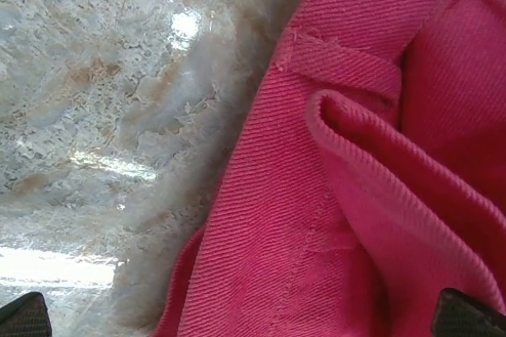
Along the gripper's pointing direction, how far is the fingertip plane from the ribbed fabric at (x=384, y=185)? about 0.020 meters
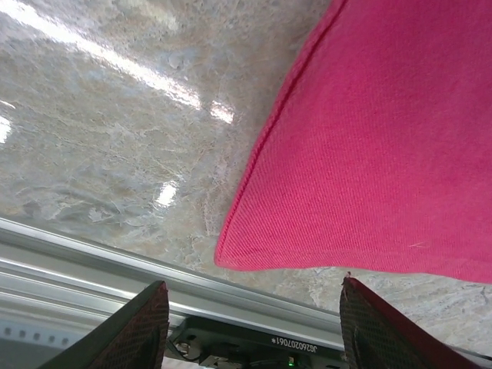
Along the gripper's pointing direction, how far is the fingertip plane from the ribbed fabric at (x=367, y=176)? about 0.059 meters
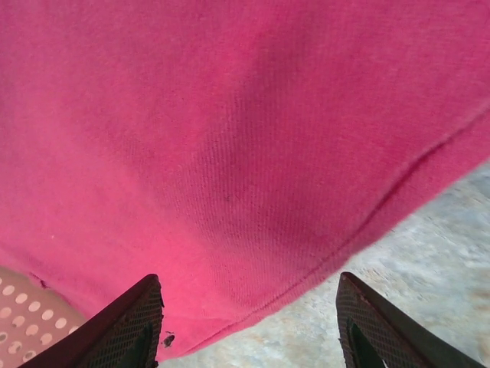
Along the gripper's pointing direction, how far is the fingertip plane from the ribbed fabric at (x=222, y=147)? about 0.023 meters
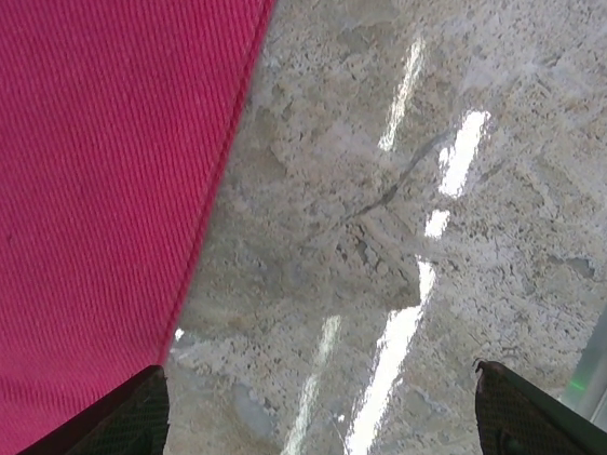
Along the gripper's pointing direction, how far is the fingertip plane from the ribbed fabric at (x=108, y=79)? about 0.032 meters
